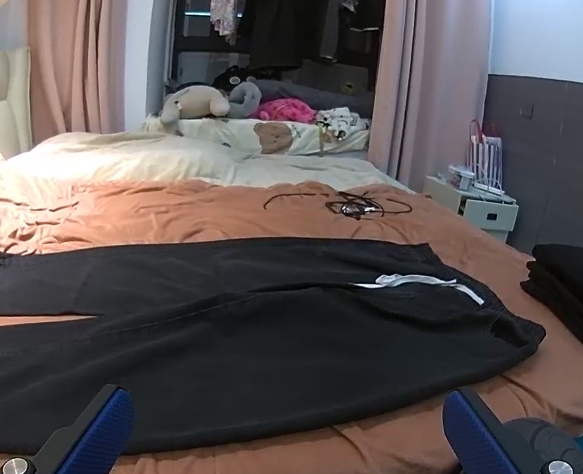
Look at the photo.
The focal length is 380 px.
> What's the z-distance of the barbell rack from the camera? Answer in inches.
no barbell rack visible
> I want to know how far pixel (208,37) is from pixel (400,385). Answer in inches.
102.3 in
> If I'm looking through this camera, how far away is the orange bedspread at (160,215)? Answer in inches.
34.8 in
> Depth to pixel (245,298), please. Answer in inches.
21.1 in
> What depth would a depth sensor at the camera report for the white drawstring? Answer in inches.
26.3 in
